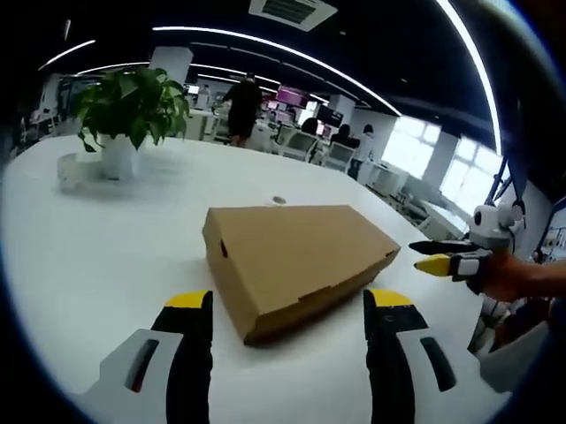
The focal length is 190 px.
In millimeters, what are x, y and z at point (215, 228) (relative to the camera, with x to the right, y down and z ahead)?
(-88, 21, 207)

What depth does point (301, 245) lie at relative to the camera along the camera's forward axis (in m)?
0.22

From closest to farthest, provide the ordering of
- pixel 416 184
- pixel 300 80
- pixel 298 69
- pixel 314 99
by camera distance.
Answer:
pixel 416 184 → pixel 298 69 → pixel 300 80 → pixel 314 99

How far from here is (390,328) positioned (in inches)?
2.55

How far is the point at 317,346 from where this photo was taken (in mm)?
191

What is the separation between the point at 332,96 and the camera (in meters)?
6.04

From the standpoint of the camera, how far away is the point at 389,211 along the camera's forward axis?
83.5cm

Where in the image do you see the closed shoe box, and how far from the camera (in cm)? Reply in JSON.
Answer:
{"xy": [296, 266], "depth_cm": 18.8}

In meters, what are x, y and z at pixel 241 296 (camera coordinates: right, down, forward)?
(-0.044, 0.078, 0.152)

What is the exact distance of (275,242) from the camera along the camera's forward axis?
21.2 centimetres

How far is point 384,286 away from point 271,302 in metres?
0.30

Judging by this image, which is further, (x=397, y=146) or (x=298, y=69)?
(x=397, y=146)

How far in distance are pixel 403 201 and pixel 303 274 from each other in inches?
178.32

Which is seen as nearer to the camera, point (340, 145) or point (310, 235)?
point (310, 235)

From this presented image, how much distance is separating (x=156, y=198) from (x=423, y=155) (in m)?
5.90

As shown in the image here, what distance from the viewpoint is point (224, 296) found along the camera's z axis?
0.20 metres

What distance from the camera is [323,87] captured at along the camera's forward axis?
5.68m

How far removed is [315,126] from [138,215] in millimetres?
2587
